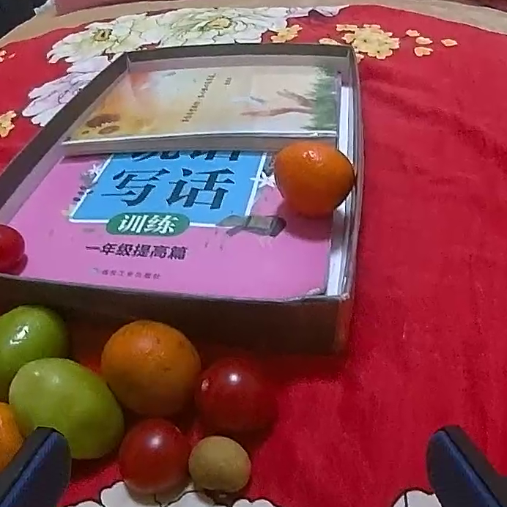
**Question:** If this photo were printed on thin paper and viewed from the back against a light, which side would the cherry tomato at [154, 455] be on, left or right?
**Answer:** right

**Question:** If you stood in front of the camera looking at it, would the cherry tomato at [154, 455] be on your right?
**Answer:** yes

